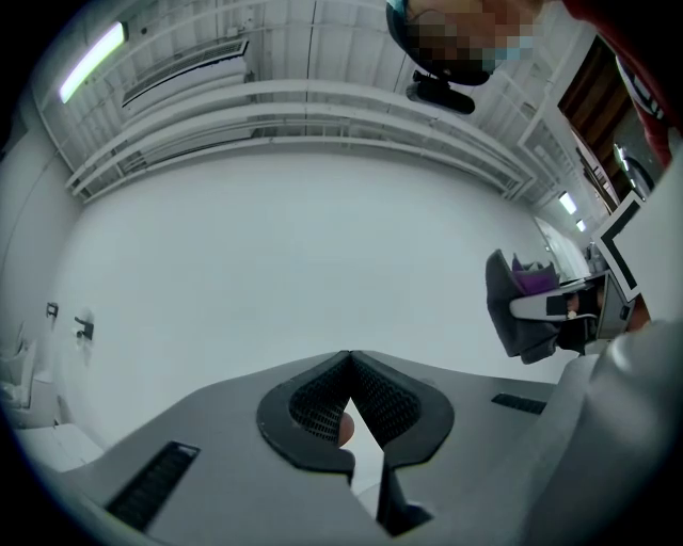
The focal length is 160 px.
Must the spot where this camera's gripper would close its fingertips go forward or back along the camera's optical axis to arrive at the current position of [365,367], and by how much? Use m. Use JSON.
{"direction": "back", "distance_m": 0.021}

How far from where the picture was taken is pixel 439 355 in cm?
55.3

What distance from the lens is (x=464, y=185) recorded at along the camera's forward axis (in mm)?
1272

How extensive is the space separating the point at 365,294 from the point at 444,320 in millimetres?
378

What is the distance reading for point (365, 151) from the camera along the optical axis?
118.5cm

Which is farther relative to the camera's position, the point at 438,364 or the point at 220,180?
the point at 220,180

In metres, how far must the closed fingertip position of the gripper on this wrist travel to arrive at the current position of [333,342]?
0.473

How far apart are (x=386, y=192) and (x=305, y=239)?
64.3 cm

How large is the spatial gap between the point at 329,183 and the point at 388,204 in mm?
395

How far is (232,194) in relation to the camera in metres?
0.812

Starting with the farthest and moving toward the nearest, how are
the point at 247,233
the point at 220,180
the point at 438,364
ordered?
the point at 220,180 → the point at 247,233 → the point at 438,364

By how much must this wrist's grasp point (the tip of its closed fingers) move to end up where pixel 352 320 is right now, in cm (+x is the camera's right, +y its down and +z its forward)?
(2.5, 12.9, 47.6)

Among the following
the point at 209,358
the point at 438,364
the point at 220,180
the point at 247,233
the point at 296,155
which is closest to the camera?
the point at 209,358

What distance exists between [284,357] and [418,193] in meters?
1.258

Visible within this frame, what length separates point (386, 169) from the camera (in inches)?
43.94

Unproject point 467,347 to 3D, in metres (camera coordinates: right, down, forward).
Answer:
(0.557, 0.339, 0.578)

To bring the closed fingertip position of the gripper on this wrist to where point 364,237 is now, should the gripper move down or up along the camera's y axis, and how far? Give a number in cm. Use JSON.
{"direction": "up", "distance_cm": 22.5}

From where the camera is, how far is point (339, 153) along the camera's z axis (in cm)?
112.5

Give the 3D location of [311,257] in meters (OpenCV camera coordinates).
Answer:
(-0.142, -0.063, 0.689)

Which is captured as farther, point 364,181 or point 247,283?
point 364,181

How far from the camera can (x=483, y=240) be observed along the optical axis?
938 millimetres

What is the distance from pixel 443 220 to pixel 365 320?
861 millimetres

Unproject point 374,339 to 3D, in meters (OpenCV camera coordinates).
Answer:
(0.111, 0.250, 0.561)

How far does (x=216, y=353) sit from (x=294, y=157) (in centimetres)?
130.1

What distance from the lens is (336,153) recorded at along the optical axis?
1.120m

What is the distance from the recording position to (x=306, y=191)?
2.903 ft

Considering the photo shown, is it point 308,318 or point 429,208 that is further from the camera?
point 429,208
